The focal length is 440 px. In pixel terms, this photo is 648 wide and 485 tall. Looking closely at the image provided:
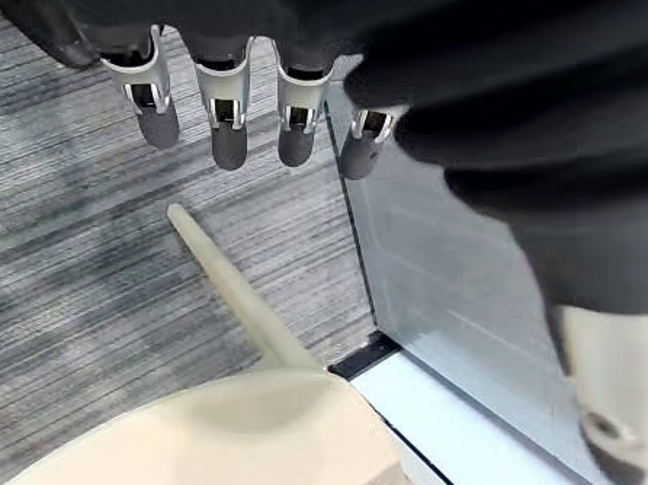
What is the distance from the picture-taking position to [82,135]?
54.7 cm

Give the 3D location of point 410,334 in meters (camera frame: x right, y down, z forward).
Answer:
(0.160, 0.172, 0.829)

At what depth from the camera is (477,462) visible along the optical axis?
651 millimetres

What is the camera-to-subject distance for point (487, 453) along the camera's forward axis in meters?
0.651

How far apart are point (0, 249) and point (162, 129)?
509mm

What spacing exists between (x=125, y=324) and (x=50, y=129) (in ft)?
0.926

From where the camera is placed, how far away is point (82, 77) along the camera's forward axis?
528 millimetres

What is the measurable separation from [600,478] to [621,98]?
0.679m

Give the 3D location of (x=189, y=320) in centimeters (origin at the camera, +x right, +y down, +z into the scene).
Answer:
(-20.9, 12.0, 67.7)

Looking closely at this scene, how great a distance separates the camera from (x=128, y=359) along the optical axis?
25.63 inches

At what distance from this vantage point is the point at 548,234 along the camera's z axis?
0.233ft

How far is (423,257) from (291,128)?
556 millimetres

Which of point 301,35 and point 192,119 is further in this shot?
point 192,119

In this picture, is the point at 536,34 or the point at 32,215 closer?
the point at 536,34

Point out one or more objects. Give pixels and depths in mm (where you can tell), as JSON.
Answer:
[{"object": "grey panel", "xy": [474, 298], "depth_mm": 643}, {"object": "beige table", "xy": [167, 474]}]

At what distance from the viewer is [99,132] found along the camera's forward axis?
1.818 ft

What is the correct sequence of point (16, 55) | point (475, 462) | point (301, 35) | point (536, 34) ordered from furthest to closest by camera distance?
point (475, 462) > point (16, 55) > point (301, 35) > point (536, 34)

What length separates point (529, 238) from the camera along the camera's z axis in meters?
0.076
